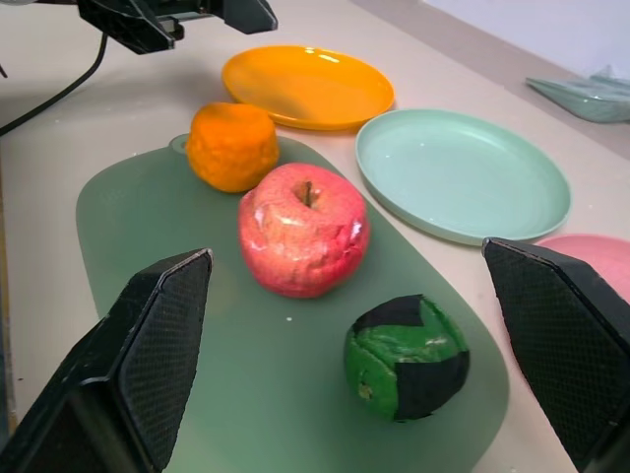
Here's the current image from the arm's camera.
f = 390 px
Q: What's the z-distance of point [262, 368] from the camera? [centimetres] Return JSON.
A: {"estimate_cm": 21.8}
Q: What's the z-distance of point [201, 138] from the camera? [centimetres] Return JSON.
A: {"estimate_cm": 27.9}
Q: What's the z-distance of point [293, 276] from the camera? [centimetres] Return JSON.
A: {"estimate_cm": 21.3}
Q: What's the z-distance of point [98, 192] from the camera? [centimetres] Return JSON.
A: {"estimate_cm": 30.1}
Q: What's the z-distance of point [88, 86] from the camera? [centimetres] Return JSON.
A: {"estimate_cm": 41.4}
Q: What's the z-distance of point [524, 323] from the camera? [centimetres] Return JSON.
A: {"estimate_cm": 8.3}
